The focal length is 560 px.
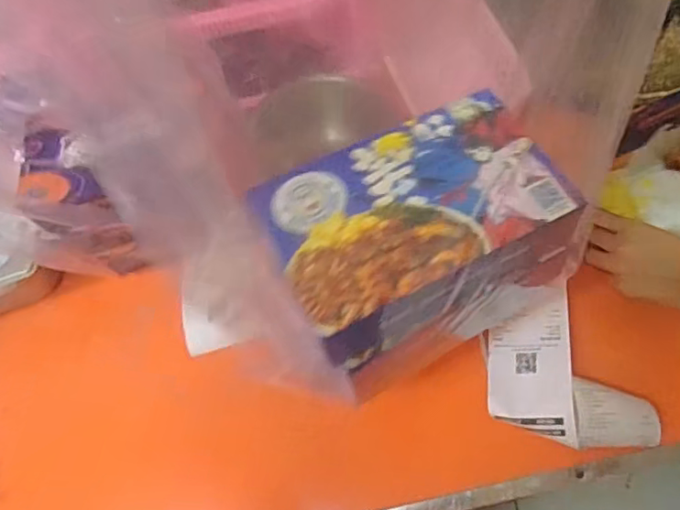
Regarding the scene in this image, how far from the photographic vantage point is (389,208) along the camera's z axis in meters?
0.333

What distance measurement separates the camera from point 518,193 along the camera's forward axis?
327 mm

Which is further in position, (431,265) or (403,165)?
(403,165)

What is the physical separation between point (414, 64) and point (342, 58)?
9.1 cm

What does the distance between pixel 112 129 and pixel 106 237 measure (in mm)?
125

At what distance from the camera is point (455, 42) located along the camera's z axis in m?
0.661

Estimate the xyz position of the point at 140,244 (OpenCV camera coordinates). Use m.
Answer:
(-0.237, -0.016, 0.721)

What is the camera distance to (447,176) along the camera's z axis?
13.33 inches

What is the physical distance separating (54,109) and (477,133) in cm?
45.0

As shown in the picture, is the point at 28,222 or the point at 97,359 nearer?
the point at 28,222

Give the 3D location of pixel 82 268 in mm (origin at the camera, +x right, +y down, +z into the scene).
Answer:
(-287, 13, 686)

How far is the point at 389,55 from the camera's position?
0.675 meters

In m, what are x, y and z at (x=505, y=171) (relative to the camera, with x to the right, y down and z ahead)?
(0.103, -0.052, 0.335)

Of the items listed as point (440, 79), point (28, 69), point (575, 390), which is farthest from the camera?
point (440, 79)

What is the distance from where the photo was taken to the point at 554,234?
0.334m

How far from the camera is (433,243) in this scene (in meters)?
0.319

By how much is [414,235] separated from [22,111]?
1.482 feet

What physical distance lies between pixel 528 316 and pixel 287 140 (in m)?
0.397

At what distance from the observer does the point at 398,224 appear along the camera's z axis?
1.074 feet

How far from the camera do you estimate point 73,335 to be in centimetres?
71.2

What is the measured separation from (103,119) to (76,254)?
0.154 metres

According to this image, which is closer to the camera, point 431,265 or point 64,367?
point 431,265

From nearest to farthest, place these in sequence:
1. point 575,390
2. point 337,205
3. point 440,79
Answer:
1. point 337,205
2. point 575,390
3. point 440,79
